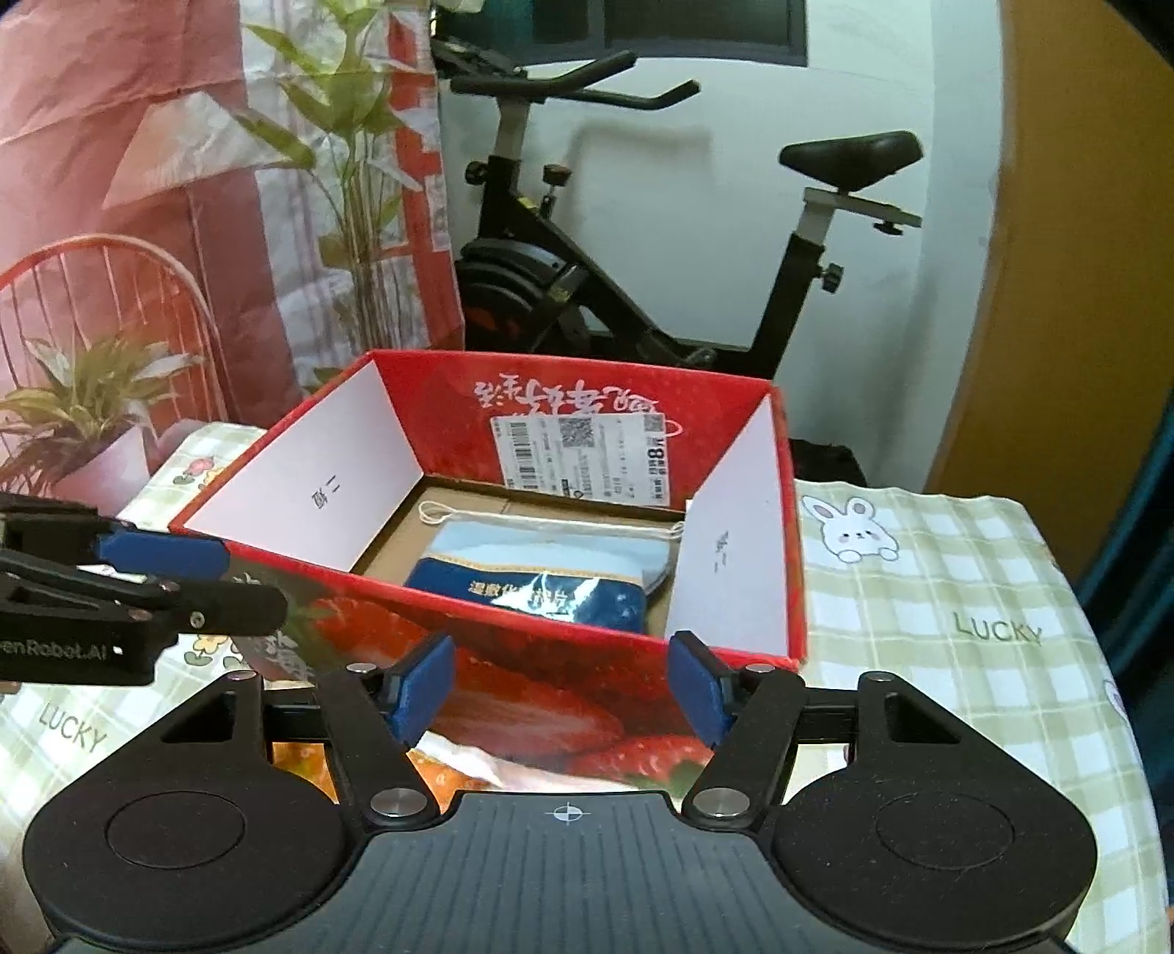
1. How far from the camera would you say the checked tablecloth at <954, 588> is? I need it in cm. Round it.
Maybe 34 cm.
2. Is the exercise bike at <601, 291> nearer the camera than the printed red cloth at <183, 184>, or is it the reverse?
The printed red cloth sits closer.
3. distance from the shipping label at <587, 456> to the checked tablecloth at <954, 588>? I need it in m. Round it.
The distance is about 0.31 m.
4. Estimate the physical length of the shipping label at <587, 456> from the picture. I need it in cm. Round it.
It measures roughly 13 cm.
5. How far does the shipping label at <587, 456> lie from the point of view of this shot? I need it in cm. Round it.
Looks like 40 cm.
